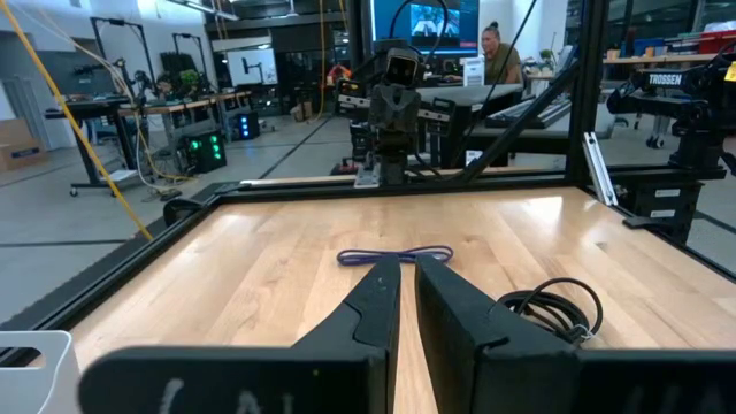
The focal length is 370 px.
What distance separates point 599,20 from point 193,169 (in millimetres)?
4637

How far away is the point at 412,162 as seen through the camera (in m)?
0.792

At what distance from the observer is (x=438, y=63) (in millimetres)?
1393

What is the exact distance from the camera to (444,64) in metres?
1.421

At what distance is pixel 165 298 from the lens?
0.450 meters

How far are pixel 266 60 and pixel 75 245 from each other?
12.535 ft

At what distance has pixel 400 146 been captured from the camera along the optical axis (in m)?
0.726

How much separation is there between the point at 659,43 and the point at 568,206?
211.16 inches

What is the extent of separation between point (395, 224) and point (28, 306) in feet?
7.686

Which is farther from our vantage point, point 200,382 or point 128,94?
point 128,94

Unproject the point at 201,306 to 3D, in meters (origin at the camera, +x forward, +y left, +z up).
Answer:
(0.429, 0.196, -0.111)

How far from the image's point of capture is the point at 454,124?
1.041 m

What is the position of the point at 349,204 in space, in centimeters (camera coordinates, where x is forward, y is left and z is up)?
(72.9, 4.3, 1.3)

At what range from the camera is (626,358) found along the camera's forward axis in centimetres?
3.4

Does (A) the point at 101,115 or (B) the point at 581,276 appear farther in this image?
(A) the point at 101,115

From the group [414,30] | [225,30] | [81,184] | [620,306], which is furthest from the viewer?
[225,30]

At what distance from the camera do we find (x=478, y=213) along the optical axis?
2.095ft

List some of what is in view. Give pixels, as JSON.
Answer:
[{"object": "table", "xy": [408, 267]}]
